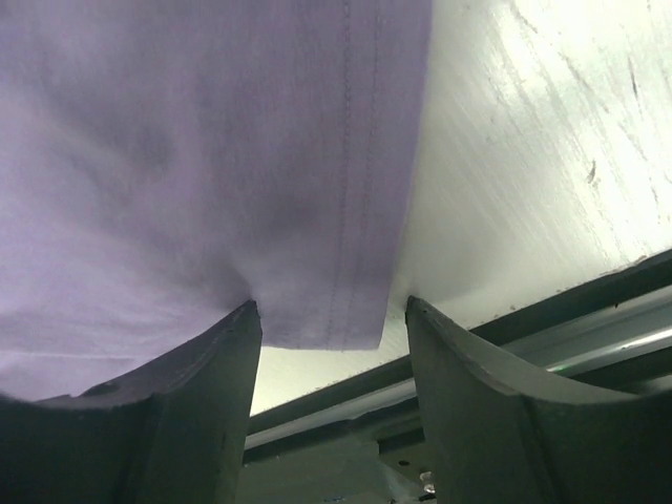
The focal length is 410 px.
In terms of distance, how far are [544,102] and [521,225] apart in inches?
1.48

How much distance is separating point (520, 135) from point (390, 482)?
220mm

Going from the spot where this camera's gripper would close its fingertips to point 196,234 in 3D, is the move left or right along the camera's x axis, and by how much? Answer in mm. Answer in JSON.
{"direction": "left", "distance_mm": 43}

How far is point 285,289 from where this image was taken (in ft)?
0.48

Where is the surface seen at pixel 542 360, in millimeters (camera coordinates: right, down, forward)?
(83, 42, 165)

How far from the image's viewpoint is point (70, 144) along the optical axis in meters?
0.11

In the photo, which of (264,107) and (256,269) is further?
(256,269)

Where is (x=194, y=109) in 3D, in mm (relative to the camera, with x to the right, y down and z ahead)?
(-37, -39, 107)

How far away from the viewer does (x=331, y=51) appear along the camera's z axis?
95 mm

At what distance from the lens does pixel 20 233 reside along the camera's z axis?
0.13 metres

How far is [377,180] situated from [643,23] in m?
0.07

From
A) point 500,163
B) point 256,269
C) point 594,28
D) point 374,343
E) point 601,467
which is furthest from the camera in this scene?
point 374,343

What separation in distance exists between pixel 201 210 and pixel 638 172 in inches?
4.87

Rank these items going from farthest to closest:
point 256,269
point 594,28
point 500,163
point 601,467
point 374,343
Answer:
point 374,343 → point 256,269 → point 500,163 → point 594,28 → point 601,467

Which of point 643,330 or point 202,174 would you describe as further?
point 643,330

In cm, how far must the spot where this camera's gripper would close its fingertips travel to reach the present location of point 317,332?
2.0

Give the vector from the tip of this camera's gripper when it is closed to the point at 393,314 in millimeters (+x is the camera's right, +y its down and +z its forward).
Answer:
(22, 4, 5)

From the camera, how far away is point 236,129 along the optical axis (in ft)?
0.36

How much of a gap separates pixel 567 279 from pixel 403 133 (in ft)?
0.26

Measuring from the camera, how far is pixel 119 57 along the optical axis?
99 millimetres

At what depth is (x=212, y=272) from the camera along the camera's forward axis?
0.14 meters

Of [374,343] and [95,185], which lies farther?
[374,343]

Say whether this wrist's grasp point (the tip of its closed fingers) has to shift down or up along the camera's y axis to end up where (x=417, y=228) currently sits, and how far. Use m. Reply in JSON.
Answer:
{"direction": "up", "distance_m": 0.027}

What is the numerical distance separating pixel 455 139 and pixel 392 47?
0.093 ft

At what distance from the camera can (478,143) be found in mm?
107

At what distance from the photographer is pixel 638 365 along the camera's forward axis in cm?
16.0

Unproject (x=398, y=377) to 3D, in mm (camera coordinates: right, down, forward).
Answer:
(27, 54, 183)
